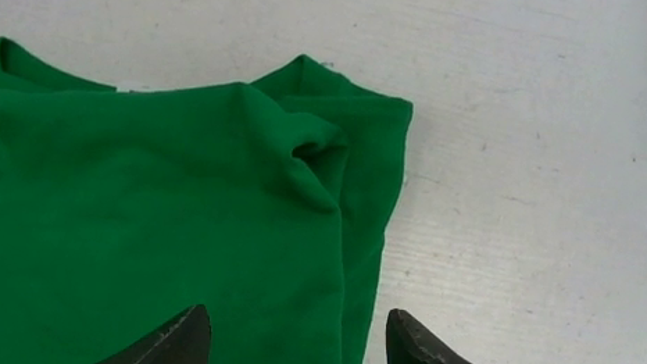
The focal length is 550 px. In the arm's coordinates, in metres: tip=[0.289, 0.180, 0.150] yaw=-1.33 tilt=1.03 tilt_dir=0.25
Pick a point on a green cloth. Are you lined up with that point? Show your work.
Green cloth: at (70, 211)
Spot straight below the gripper: (308, 329)
Gap right in the image ≈ -0.116 m
Gap up in the image ≈ 0.055 m
Image right, in the arm's axes = (cos(yaw), sin(yaw)) = (cos(-1.33), sin(-1.33)) = (0.238, -0.971)
Image up, in the arm's axes = (-sin(yaw), cos(yaw)) = (0.971, 0.238)
Move = gap right × image right + gap up × image up = -0.116 × (0.238, -0.971) + 0.055 × (0.971, 0.238) = (0.026, 0.126) m
Target = tip + move = (0.289, 0.180) + (0.026, 0.126) = (0.315, 0.306) m
Length of the move = √(0.026² + 0.126²) = 0.129 m
Lined up (within 0.02 m)? 0.129 ≥ 0.02, so no
